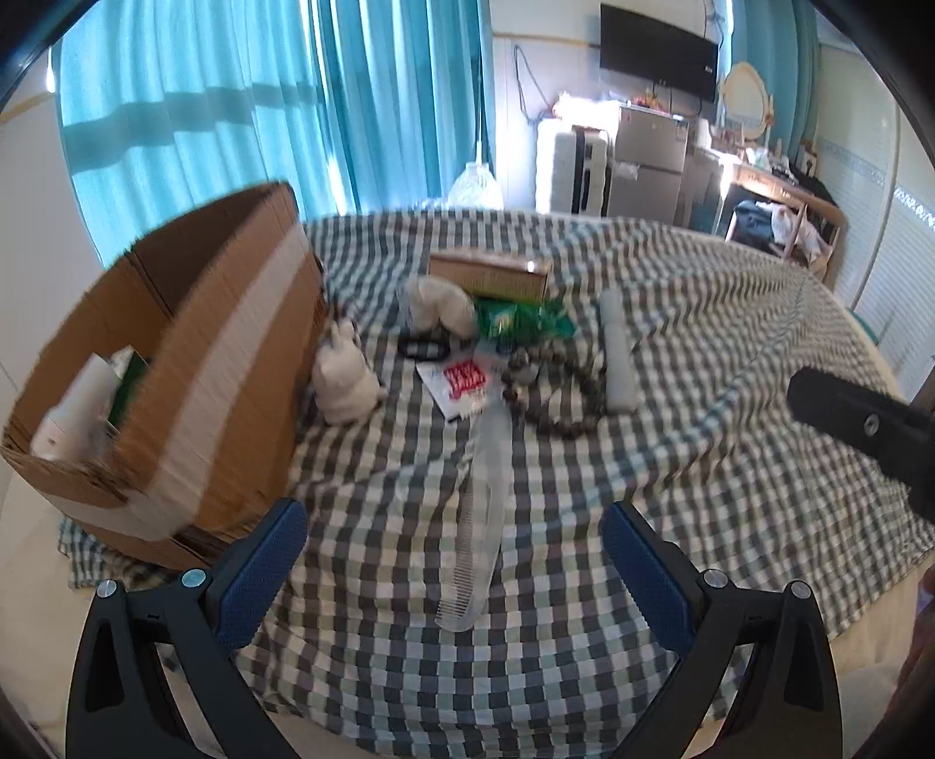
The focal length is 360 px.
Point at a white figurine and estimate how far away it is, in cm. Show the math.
Location: (345, 383)
Opposite edges: (322, 340), (360, 420)
Size in the image = √((360 - 322)² + (420 - 340)²) = 89 px
Physical size ≈ 6.6 cm
Distance from the camera = focal length · physical size / size in the image = 360 · 6.6 / 89 = 26.7 cm
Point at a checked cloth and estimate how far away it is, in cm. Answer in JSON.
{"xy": [702, 467], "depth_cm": 22.1}
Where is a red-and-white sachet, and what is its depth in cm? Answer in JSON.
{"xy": [459, 383], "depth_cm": 28.4}
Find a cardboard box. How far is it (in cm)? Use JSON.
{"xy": [176, 374], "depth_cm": 11.9}
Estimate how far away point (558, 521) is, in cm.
20.8
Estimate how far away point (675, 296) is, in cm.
31.5
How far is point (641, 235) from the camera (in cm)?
36.9
